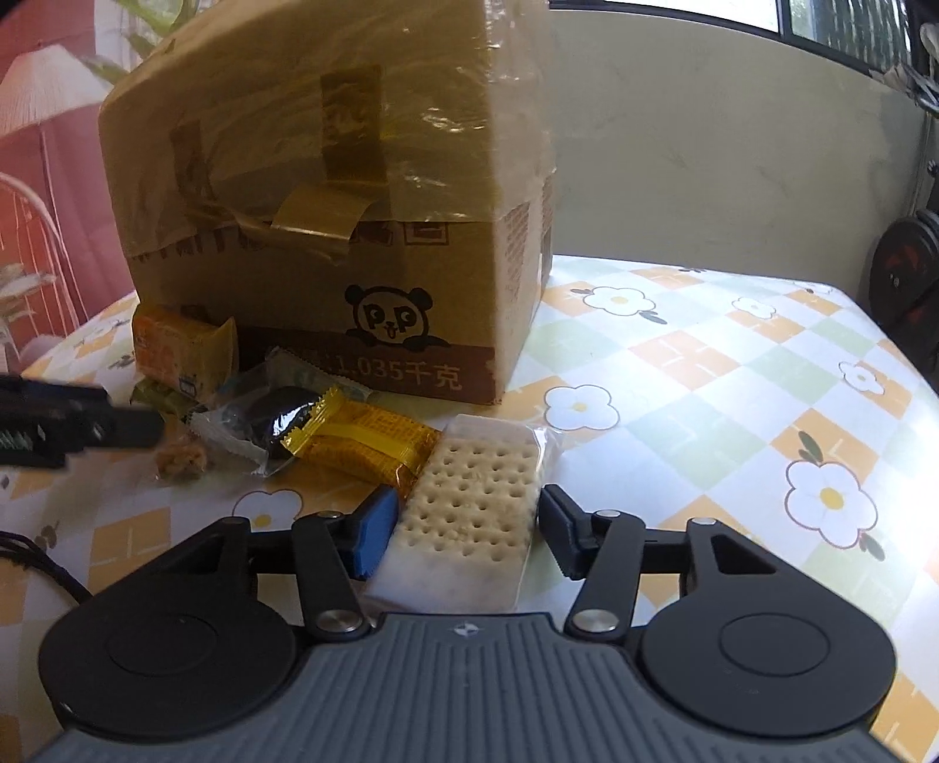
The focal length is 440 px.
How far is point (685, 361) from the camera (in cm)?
25.3
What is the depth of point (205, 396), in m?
0.21
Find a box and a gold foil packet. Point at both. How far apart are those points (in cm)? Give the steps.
Box: pixel (367, 255), depth ~ 19.5 cm
Gold foil packet: pixel (373, 444), depth ~ 18.0 cm
Gap across the image ~ 8.6 cm
Depth gap = 19.5 - 18.0 = 1.5 cm
Distance = sqrt(gap across the image**2 + depth gap**2) = sqrt(8.6**2 + 1.5**2) = 8.7 cm
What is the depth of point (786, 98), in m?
0.89
